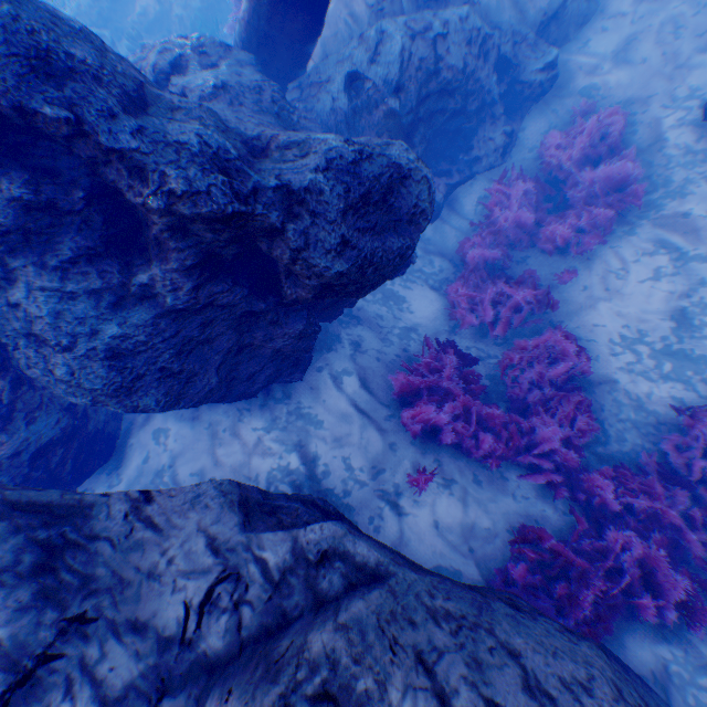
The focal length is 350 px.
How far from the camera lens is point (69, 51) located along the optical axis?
331 centimetres

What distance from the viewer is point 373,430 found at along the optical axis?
226 inches

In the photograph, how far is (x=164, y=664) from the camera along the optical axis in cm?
256

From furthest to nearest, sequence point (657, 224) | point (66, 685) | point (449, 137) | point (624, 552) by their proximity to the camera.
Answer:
point (449, 137), point (657, 224), point (624, 552), point (66, 685)

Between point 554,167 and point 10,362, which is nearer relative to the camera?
point 10,362

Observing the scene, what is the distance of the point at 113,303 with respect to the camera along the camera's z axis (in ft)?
14.0

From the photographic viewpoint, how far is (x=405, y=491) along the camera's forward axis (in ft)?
16.6

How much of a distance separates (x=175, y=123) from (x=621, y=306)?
760cm

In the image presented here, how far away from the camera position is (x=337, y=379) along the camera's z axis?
21.0ft

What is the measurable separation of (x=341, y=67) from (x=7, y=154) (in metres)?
5.73

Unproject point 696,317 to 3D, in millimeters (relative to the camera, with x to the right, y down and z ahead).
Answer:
(5901, -618, 6082)

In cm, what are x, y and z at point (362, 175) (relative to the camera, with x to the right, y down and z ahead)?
(11, -201, 398)

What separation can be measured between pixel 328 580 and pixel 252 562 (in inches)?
27.4

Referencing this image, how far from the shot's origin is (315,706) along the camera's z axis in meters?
2.01

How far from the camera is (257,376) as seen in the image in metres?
5.68

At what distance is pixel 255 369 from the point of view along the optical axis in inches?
219

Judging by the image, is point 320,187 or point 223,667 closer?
point 223,667

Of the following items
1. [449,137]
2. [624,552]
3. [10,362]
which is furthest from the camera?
[449,137]

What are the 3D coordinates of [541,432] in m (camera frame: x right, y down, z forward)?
(2.90, 1.22, 5.44)

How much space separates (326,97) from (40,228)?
540 cm

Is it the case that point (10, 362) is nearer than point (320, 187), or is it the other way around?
point (320, 187)

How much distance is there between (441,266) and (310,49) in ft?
16.1

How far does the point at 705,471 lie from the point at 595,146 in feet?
22.9
